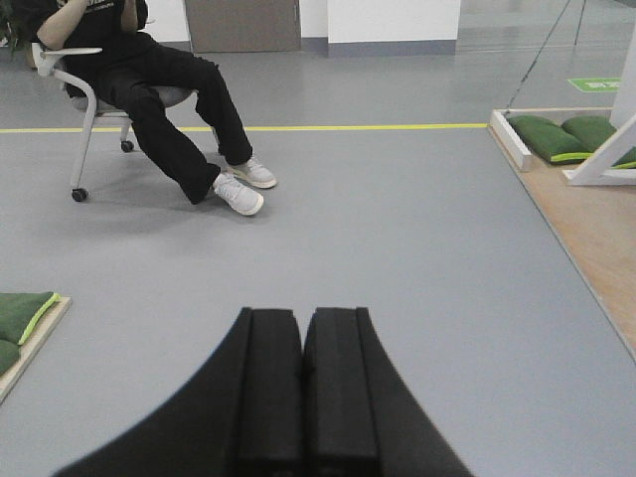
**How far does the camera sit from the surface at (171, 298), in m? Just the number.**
1.497

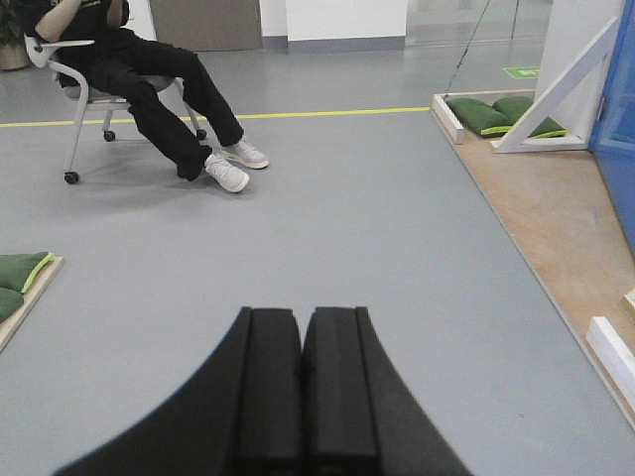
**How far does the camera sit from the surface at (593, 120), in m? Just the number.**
2.172

